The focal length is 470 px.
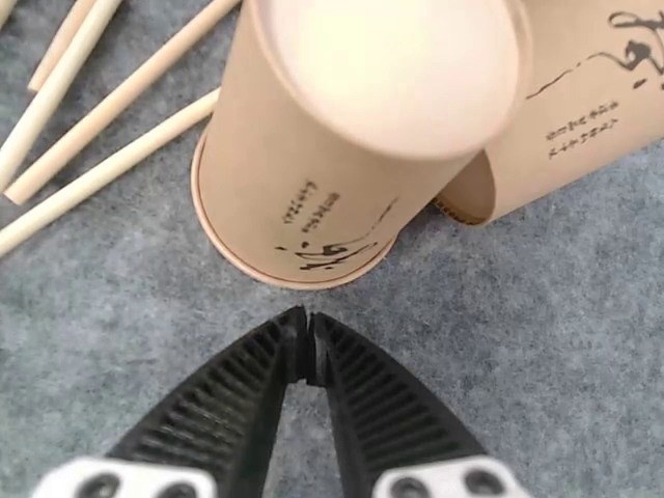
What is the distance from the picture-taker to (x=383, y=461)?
0.082 meters

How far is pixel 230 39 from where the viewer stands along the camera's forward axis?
16.8 centimetres

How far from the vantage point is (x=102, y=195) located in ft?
0.474

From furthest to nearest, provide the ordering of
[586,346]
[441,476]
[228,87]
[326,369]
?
[586,346] → [326,369] → [228,87] → [441,476]

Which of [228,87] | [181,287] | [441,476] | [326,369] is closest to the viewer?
[441,476]

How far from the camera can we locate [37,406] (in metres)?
0.128

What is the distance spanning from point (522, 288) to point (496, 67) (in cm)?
11.2

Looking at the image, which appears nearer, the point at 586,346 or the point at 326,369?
the point at 326,369

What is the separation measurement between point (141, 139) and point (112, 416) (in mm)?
83

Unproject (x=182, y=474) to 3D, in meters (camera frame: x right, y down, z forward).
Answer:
(-0.025, 0.035, 0.073)

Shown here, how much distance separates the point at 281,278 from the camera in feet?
0.491

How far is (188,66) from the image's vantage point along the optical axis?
0.531ft

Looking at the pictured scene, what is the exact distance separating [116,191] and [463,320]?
12.4 centimetres

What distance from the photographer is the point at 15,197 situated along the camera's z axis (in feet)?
0.444

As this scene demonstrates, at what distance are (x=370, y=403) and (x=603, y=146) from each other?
103 millimetres

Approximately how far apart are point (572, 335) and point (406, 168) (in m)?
0.131

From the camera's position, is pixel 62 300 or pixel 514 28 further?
pixel 62 300

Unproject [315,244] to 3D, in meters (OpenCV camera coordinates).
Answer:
(-0.007, -0.001, 0.119)

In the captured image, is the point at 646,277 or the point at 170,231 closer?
the point at 170,231

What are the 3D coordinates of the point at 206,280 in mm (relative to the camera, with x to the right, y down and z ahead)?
(-43, 10, 147)

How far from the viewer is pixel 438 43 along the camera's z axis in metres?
0.082

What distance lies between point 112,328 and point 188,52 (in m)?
0.096

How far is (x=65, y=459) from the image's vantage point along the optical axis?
0.128 meters
